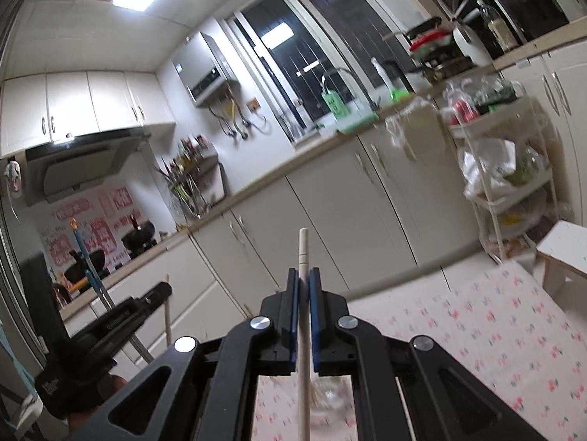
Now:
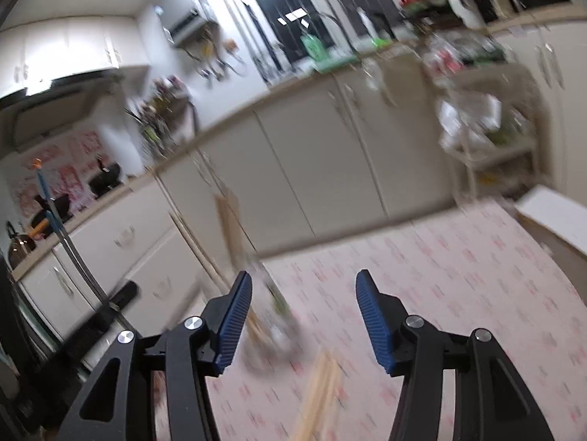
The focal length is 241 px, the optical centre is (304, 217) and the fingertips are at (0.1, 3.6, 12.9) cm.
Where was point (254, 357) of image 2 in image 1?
[312, 417]
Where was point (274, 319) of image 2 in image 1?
[327, 384]
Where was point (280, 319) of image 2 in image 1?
[331, 383]
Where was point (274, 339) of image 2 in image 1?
[328, 402]
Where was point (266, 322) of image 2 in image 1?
[320, 387]
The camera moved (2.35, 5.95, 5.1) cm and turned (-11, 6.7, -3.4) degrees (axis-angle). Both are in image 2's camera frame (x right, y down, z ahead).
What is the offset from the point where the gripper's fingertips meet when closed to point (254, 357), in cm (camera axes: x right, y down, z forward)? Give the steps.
Same point in image 1: (312, 417)
Lens distortion: too large to triangulate
Depth by eye ~ 26.4 cm
Right of the camera ~ -6.4 cm
Down from the camera ~ 17.9 cm
Offset = (right, down, depth) - fingertips = (-6.4, 17.9, 26.4) - (0.1, 3.6, 12.9) = (-6.5, 14.3, 13.5) cm
Between the fingers? no
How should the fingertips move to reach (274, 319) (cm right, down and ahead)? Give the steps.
Same point in image 1: (327, 384)
Lens distortion: too large to triangulate
Depth by eye ~ 26.1 cm
Right of the camera ~ -3.5 cm
Down from the camera ~ 11.9 cm
Offset = (right, down, depth) - fingertips = (-3.5, 11.9, 26.1) - (0.1, 3.6, 12.9) = (-3.6, 8.3, 13.2) cm
Between the fingers? no
